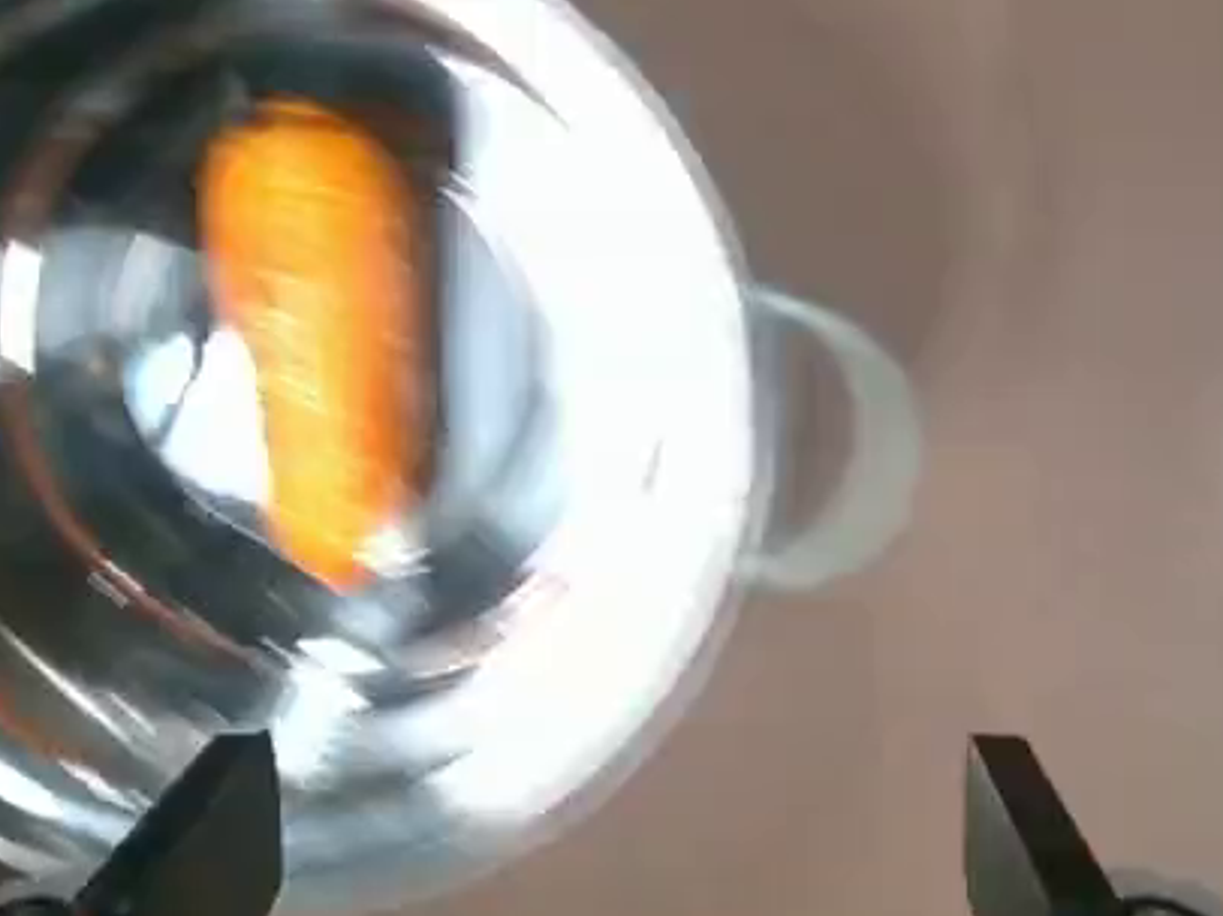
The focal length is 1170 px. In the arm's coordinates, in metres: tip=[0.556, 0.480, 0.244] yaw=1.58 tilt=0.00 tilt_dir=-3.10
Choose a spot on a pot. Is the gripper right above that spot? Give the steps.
Pot: pixel (631, 393)
Going straight down, the gripper lands at: (663, 476)
Error right in the image ≈ -0.011 m
Error up in the image ≈ 0.016 m
Image right, in the arm's axes = (cos(yaw), sin(yaw)) = (cos(1.58), sin(1.58)) = (-0.009, 1.000)
Image up, in the arm's axes = (-sin(yaw), cos(yaw)) = (-1.000, -0.009)
Move = error right · image right + error up · image up = -0.011 · (-0.009, 1.000) + 0.016 · (-1.000, -0.009) = (-0.016, -0.011) m
Target = tip + move = (0.556, 0.480) + (-0.016, -0.011) = (0.540, 0.469) m
Distance to move = √((-0.016)² + (-0.011)²) = 0.019 m
Lined up (within 0.02 m)? 0.019 < 0.02, so yes
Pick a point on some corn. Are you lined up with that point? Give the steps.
Corn: pixel (317, 335)
Going straight down, the gripper lands at: (663, 476)
Error right in the image ≈ -0.097 m
Error up in the image ≈ 0.036 m
Image right, in the arm's axes = (cos(yaw), sin(yaw)) = (cos(1.58), sin(1.58)) = (-0.009, 1.000)
Image up, in the arm's axes = (-sin(yaw), cos(yaw)) = (-1.000, -0.009)
Move = error right · image right + error up · image up = -0.097 · (-0.009, 1.000) + 0.036 · (-1.000, -0.009) = (-0.035, -0.097) m
Target = tip + move = (0.556, 0.480) + (-0.035, -0.097) = (0.521, 0.383) m
Distance to move = √((-0.035)² + (-0.097)²) = 0.103 m
Lined up (within 0.02 m)? 0.103 ≥ 0.02, so no
